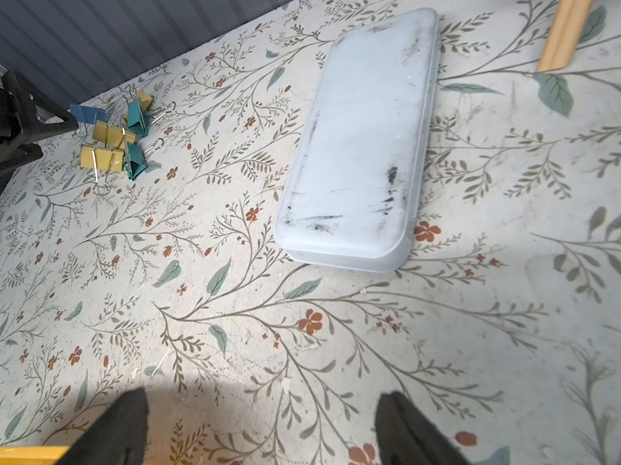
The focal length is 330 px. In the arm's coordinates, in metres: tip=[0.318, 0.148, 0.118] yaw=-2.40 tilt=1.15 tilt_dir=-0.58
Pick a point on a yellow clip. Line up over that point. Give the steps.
Yellow clip: pixel (108, 157)
Going straight down, the gripper lands at: (365, 439)
Offset right in the image ≈ -0.278 m
Offset up in the image ≈ 0.301 m
Image right, in the arm's axes = (cos(yaw), sin(yaw)) = (cos(-2.40), sin(-2.40)) = (-0.737, -0.675)
Image up, in the arm's axes = (-sin(yaw), cos(yaw)) = (0.675, -0.737)
Move = offset right · image right + offset up · image up = -0.278 · (-0.737, -0.675) + 0.301 · (0.675, -0.737) = (0.408, -0.034) m
Goal = tip + move = (0.318, 0.148) + (0.408, -0.034) = (0.726, 0.114) m
Distance to move = √(0.408² + (-0.034)²) = 0.409 m
Already lined up (within 0.02 m)? 0.409 ≥ 0.02, so no
